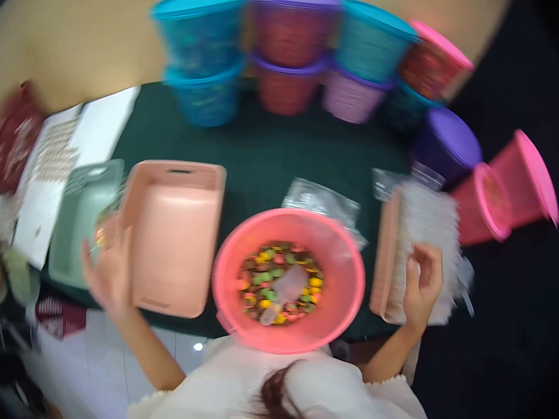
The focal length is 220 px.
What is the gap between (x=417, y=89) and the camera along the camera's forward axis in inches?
17.75

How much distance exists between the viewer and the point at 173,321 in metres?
0.39

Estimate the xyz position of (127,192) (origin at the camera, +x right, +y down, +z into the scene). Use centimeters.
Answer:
(-34.4, -3.7, 39.6)

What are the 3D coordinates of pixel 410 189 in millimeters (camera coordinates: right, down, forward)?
(313, -46, 442)

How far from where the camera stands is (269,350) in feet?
0.82

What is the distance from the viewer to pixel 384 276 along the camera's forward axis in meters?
0.40

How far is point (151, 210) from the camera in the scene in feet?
1.45

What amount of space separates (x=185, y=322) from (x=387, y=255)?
18.32 inches

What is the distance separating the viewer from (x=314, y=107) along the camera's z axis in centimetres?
62.6

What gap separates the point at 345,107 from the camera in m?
0.57

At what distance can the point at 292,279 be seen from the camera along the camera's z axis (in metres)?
0.42

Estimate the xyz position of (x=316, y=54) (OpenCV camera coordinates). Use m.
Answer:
(0.094, -0.362, 0.403)

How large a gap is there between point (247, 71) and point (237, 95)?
0.08 m

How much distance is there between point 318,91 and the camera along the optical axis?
560mm
